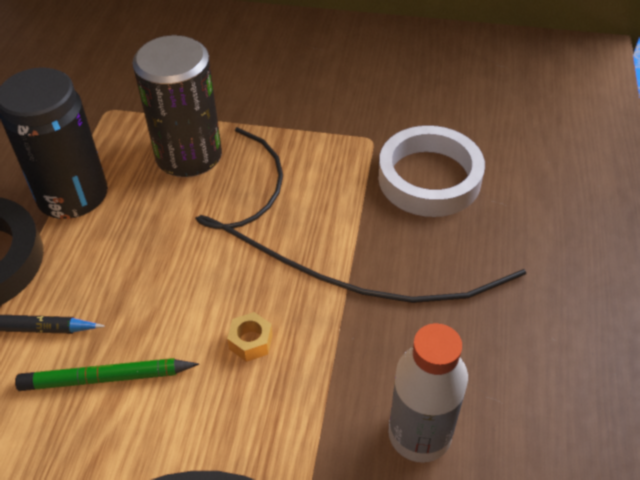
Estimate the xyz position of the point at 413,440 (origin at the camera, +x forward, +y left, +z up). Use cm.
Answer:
(54.3, -6.5, -14.0)

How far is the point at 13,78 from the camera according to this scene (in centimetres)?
64.8

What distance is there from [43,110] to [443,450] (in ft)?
1.34

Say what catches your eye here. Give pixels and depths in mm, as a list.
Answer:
- can [179, 105]: 679 mm
- nut [245, 327]: 631 mm

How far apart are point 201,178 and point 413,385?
342 millimetres

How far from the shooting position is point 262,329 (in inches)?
24.37

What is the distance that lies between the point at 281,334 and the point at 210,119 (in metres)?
0.22

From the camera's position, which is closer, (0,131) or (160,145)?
(160,145)

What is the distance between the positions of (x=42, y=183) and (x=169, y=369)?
0.685 ft

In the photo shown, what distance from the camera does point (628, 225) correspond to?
28.00 inches

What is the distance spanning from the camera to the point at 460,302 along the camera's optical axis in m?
0.66

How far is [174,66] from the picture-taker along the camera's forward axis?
66.8 centimetres

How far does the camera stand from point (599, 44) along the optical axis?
887mm

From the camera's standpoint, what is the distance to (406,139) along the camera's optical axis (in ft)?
2.47

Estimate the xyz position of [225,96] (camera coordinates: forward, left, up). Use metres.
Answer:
(0.833, 0.101, 0.154)

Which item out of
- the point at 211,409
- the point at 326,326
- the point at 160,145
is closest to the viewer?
the point at 211,409

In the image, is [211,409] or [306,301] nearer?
[211,409]

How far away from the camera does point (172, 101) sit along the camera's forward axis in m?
0.68
